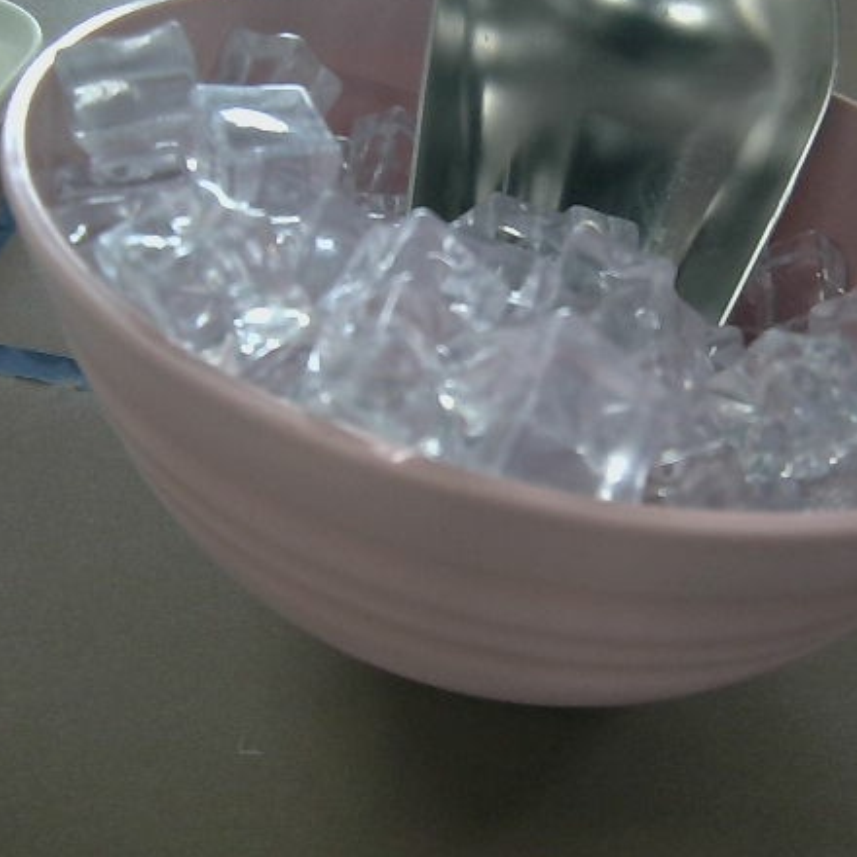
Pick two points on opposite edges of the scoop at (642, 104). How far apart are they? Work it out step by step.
Physical span: about 9.2 cm
Opposite edges: (427, 73), (814, 130)
Span in the image = sqrt((814 - 427)^2 + (130 - 73)^2) = 391 px
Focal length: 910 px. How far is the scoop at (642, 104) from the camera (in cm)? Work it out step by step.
Distance from the camera = focal length * physical span / span in the image = 910 * 9.2 / 391 = 21.4 cm
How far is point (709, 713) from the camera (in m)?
0.22
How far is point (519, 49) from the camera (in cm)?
21.6
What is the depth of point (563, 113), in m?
0.22
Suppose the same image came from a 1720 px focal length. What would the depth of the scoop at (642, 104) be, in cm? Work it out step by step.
Distance from the camera = focal length * physical span / span in the image = 1720 * 9.2 / 391 = 40.5 cm
